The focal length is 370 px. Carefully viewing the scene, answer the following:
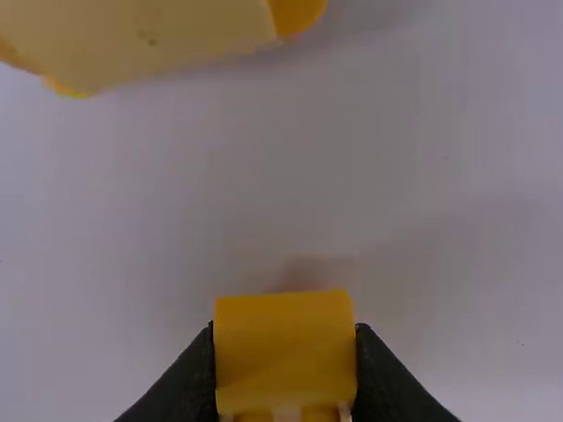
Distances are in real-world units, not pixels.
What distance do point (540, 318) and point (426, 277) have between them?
39mm

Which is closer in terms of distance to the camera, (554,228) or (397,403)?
(397,403)

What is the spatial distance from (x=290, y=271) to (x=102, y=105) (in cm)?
6.1

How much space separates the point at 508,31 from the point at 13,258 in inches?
5.18

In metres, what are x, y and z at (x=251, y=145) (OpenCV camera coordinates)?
(-0.007, -0.015, 0.086)

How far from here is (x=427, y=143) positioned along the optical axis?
3.37 inches

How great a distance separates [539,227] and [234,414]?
8.8cm

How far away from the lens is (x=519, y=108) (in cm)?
8.2

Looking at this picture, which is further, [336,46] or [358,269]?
[358,269]

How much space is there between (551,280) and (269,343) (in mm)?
81

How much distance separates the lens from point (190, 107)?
0.08 meters

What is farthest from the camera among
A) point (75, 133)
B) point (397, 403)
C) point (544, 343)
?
point (544, 343)

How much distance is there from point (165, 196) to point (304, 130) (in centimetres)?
3.8

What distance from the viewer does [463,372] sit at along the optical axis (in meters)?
0.12

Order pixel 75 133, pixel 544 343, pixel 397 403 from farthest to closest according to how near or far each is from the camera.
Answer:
pixel 544 343, pixel 75 133, pixel 397 403

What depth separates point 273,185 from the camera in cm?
9.1

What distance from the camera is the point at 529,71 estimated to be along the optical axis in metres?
0.08

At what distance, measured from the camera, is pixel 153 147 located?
87 millimetres

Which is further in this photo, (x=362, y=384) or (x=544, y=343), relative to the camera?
(x=544, y=343)

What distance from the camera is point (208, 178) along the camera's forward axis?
0.09 meters

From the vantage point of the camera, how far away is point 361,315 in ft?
0.35

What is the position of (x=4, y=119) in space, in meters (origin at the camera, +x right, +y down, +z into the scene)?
(-0.063, -0.021, 0.084)

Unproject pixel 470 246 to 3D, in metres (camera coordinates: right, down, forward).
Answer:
(0.050, 0.009, 0.097)
